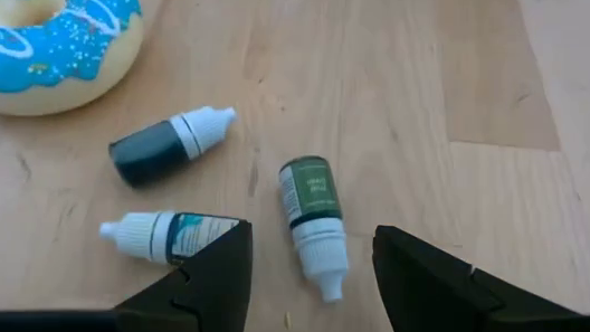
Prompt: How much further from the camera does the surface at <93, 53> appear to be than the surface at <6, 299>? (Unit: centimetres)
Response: 2.6 cm

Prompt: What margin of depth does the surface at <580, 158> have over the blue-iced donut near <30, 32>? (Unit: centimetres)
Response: 2.2 cm

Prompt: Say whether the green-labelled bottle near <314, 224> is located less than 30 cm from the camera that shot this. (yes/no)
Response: yes

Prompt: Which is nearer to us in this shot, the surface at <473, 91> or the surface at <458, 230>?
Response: the surface at <458, 230>

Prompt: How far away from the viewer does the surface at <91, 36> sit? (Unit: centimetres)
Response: 14.0 cm

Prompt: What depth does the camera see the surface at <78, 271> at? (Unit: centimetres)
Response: 12.1 cm

